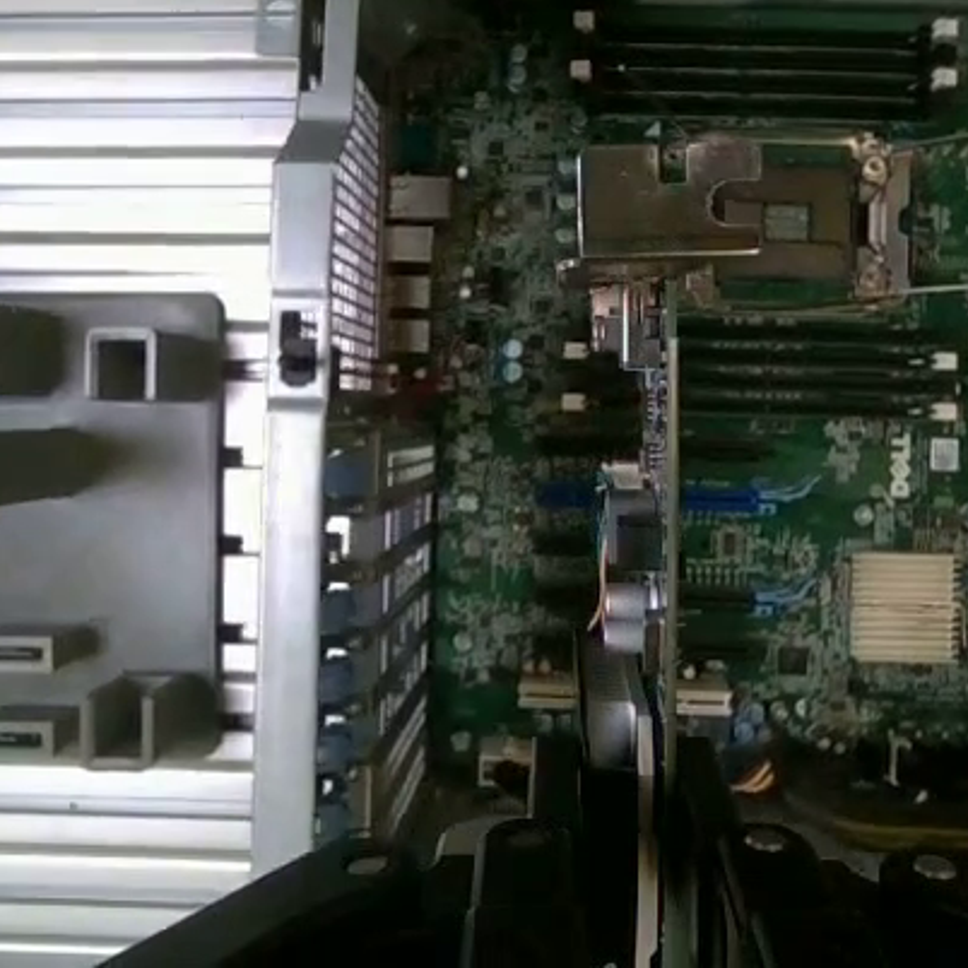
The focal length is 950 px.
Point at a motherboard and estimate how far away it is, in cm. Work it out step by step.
Pixel: (906, 461)
Edges: (759, 31), (776, 734)
Apparent span = sqrt((776 - 759)^2 + (734 - 31)^2) = 703 px
Real span: about 29.4 cm
Distance = focal length * real span / apparent span = 950 * 29.4 / 703 = 39.7 cm
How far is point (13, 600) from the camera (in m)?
0.417
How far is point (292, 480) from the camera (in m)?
0.251
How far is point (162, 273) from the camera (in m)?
0.426
